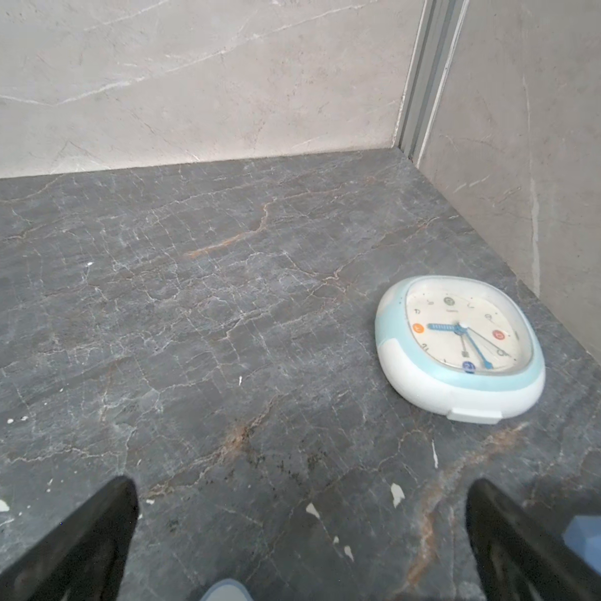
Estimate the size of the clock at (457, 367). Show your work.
Physical size: about 9.6 cm
Edges: (452, 419), (467, 278)
Size in the image = sqrt((467 - 452)^2 + (419 - 278)^2) = 142 px
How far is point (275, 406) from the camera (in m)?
0.22
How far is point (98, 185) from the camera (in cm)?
37.1
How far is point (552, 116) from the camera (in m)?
0.31
